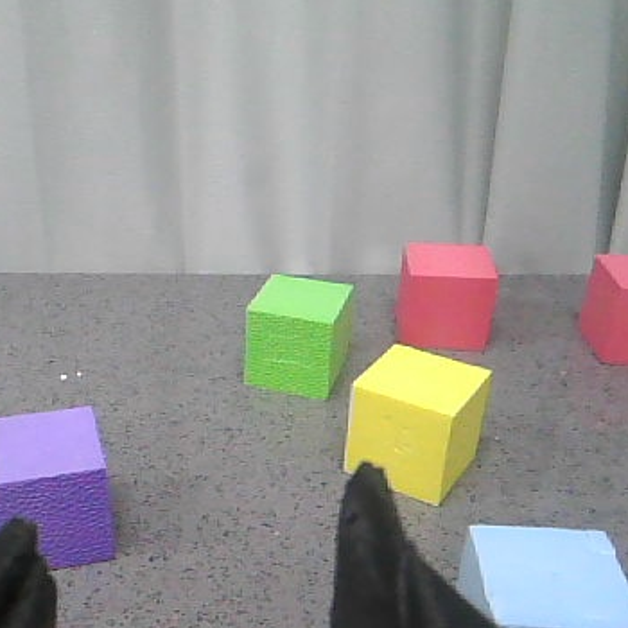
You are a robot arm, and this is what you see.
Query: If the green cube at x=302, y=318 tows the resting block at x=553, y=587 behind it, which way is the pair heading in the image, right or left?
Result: left
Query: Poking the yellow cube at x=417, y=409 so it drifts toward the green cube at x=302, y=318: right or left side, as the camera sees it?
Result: right
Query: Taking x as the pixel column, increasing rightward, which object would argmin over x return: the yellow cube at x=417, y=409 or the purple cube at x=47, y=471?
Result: the purple cube
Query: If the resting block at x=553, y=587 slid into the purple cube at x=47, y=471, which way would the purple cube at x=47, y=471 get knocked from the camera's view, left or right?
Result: left
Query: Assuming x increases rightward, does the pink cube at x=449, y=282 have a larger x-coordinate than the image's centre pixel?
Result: yes
